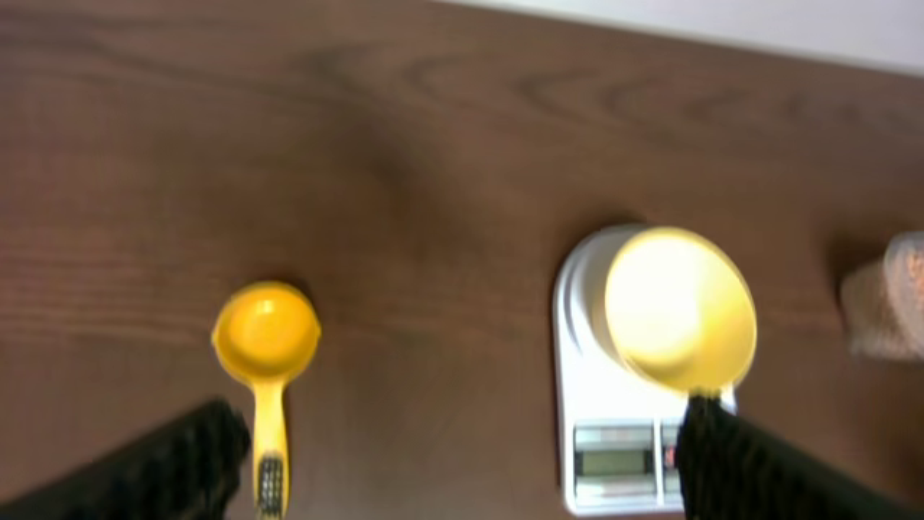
What distance lies between the yellow scoop seen at [266, 340] and the tips of the gripper? Measure in millimeters. No need to be exact. Reply in plain English.
=> Roughly 276 mm.
Check the distance from my fingertips to the bowl seen at [679, 306]. Measure in millimeters. No need to be exact. Reply in plain English.
=> The gap is 329 mm.
How far is the scale seen at [614, 455] from the end of the gripper fingers? Measure in millimeters. No need to be exact. Reply in plain English.
=> 298 mm, roughly.
